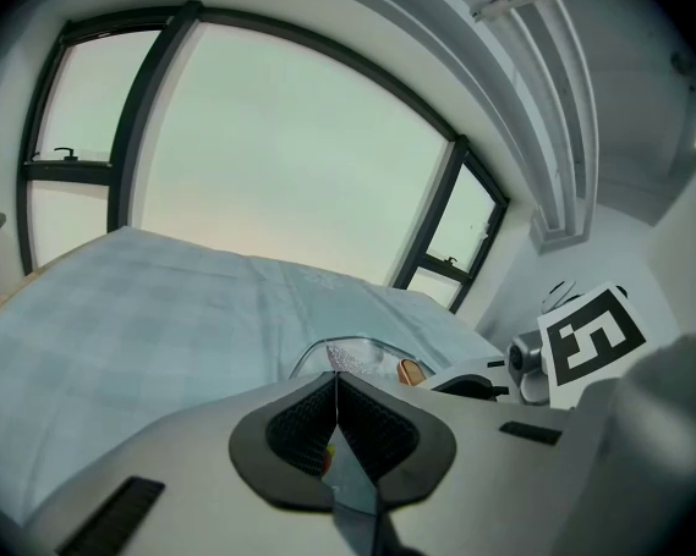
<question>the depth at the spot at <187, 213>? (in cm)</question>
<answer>about 66.8 cm</answer>
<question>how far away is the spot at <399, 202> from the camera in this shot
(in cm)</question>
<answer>about 108.4 cm</answer>
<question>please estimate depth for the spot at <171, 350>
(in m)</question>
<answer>about 0.170 m</answer>
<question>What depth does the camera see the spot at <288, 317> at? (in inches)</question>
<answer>about 13.7 in</answer>
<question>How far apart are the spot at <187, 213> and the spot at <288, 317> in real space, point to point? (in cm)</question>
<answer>about 80.8 cm</answer>
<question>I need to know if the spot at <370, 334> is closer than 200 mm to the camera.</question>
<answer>no</answer>
